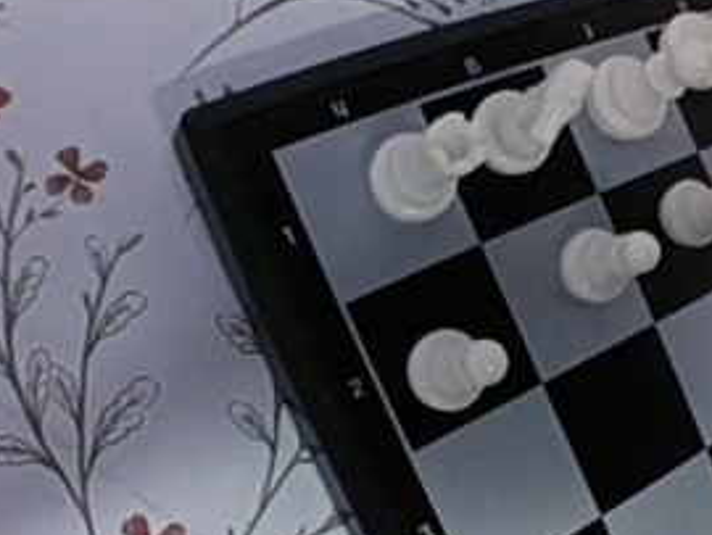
**distance the spot at pixel (96, 299) and the spot at pixel (410, 486)
[A] 7.2 cm [B] 3.3 cm [C] 15.7 cm [D] 1.5 cm**
A

**distance from camera to the spot at pixel (410, 486)?
[A] 17.0 cm [B] 30.1 cm [C] 9.5 cm**
A

**From this vantage point, how far off is the spot at pixel (35, 317)?
[A] 17.2 cm [B] 8.4 cm**
A

**Measure how far the spot at pixel (35, 317) and the spot at pixel (172, 357) are from each other.
[A] 4.2 cm [B] 9.0 cm [C] 6.2 cm [D] 2.9 cm**
D

